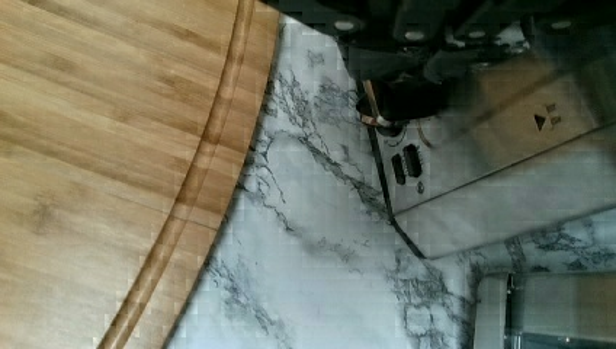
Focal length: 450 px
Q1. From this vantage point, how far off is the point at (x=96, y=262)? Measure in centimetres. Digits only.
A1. 21.4

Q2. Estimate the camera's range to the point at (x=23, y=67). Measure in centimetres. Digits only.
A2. 23.0

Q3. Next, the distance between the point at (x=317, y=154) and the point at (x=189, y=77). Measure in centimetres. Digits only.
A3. 8.7

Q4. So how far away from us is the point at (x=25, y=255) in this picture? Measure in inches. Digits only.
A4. 8.2

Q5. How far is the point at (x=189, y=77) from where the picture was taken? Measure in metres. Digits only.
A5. 0.251

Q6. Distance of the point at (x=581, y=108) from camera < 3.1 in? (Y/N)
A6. N

